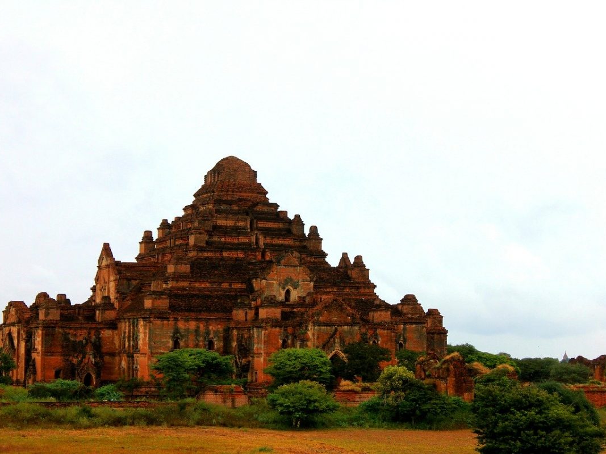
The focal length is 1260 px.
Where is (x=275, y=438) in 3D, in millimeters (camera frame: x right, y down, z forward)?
(-1348, 10272, 60896)

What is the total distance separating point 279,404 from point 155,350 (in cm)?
1438

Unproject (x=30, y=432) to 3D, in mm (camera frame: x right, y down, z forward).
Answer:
(-13110, 9896, 60500)

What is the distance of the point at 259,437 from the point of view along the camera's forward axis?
202 feet

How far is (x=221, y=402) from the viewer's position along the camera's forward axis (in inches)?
2850

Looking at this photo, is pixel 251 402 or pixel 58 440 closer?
pixel 58 440

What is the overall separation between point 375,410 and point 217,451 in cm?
1639

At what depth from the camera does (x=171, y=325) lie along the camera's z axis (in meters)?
79.3

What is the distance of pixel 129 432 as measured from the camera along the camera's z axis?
61.8 metres

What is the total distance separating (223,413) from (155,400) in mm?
6214

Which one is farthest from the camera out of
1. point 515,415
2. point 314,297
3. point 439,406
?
point 314,297

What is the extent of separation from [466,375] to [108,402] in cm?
1995

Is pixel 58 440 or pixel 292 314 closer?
pixel 58 440

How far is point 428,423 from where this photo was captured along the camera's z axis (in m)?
67.9

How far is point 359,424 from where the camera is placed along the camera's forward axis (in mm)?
68408

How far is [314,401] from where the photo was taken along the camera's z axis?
66509 mm

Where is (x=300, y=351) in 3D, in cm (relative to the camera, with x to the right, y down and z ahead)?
(-17, 732, 7388)

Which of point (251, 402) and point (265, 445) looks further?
point (251, 402)

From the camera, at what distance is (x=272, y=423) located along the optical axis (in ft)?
221

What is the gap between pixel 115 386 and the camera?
3044 inches

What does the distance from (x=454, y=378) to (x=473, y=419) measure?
1001 cm

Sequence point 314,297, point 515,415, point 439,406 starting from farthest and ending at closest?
point 314,297
point 439,406
point 515,415

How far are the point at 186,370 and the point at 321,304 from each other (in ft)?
30.6
